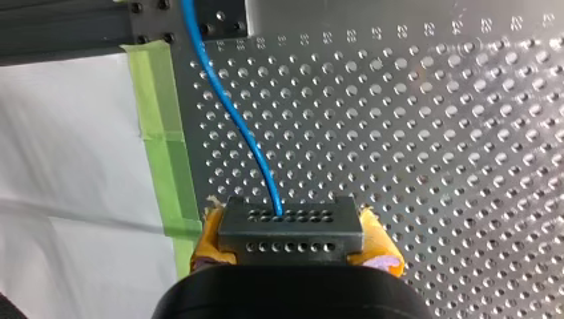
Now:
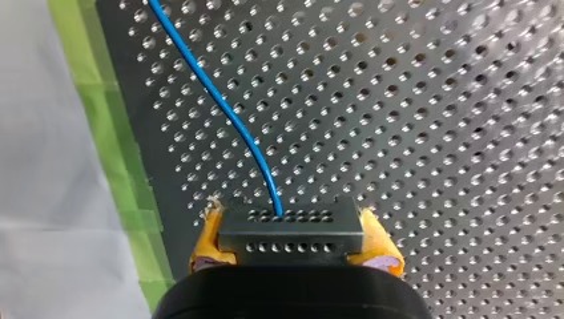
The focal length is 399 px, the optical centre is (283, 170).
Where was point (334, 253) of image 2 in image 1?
moved
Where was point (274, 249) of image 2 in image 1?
moved
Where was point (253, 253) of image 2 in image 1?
moved
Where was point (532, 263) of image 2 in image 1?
out of view
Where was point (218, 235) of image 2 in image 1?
on the gripper
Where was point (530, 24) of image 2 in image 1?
out of view
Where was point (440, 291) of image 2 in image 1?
out of view
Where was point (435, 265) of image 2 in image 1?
out of view
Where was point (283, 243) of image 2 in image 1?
moved
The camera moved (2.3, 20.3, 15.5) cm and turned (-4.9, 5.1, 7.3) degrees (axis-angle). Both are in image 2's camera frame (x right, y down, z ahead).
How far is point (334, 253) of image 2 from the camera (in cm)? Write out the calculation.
In image 1: it moved, so can't triangulate
Depth: about 12.0 cm
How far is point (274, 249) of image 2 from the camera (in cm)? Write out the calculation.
In image 1: it moved, so can't triangulate
Depth: about 12.1 cm
